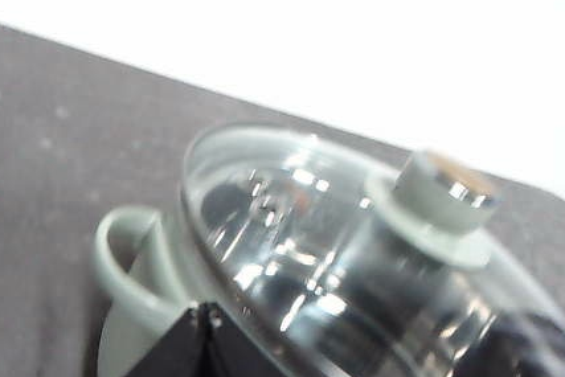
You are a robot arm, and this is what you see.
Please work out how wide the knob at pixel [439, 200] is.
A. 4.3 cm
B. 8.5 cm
A.
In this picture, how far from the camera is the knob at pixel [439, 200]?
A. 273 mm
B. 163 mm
A.
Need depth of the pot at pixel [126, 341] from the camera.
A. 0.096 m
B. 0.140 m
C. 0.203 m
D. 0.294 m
D.
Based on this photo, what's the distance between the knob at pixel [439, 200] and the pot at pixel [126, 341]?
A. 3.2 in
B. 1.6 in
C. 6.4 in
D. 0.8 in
C.
